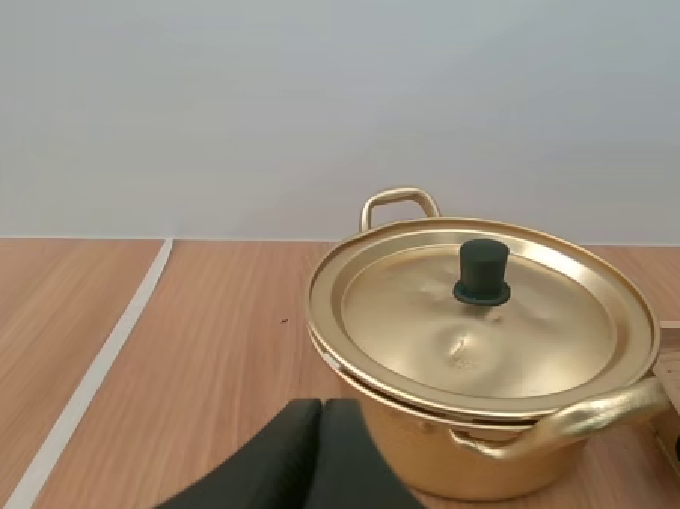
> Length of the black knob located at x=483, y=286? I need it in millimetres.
31 mm.
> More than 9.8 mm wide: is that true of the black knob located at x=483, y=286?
Yes.
